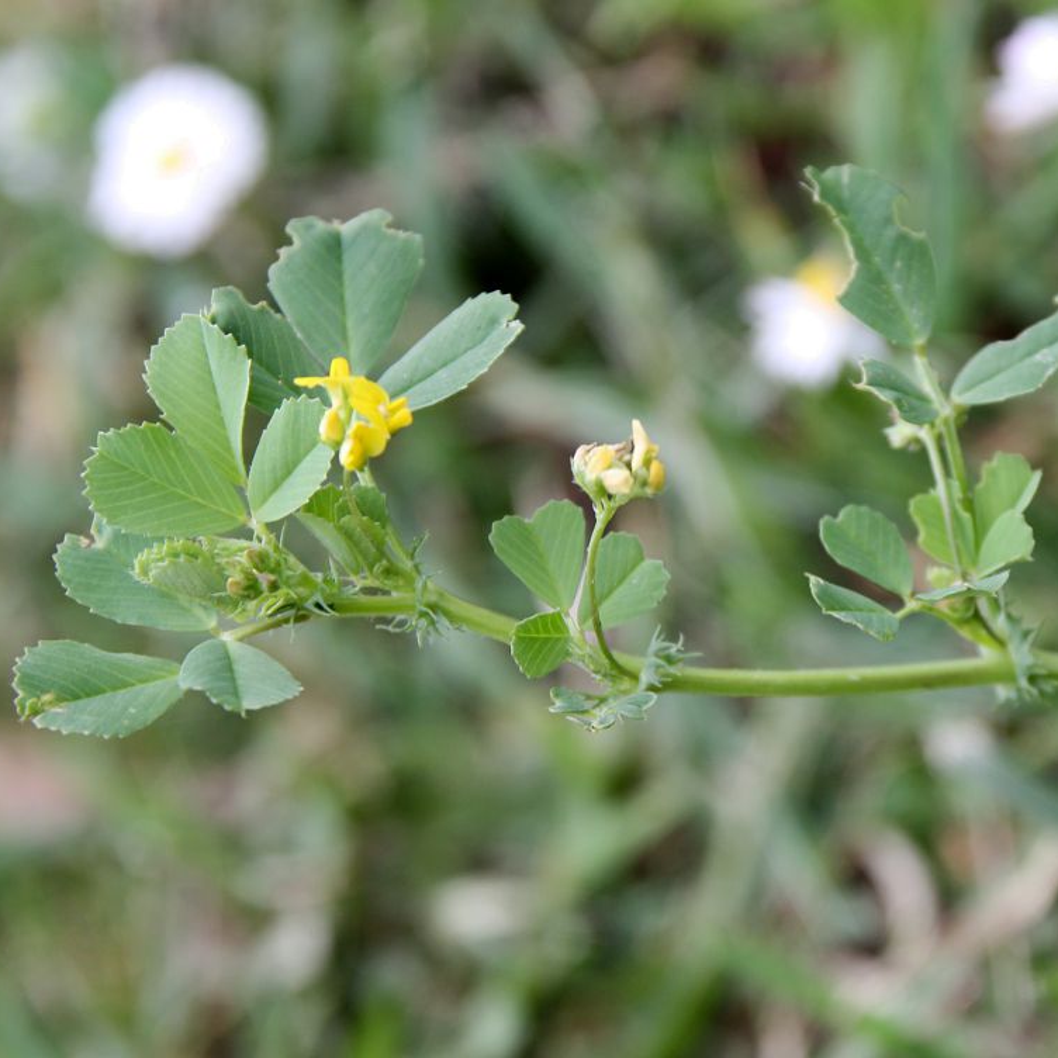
The medicago polymorpha plant at <594, 580> lies at roughly 0.191 metres from the camera.
Going straight from the medicago polymorpha plant at <594, 580> to the green leaflet at <880, 255> covers 0.036 metres.
The point at <280, 331> sits 0.201 metres from the camera.
A string stretched from the point at <327, 266> to the point at <210, 425> would measure 0.018 metres.
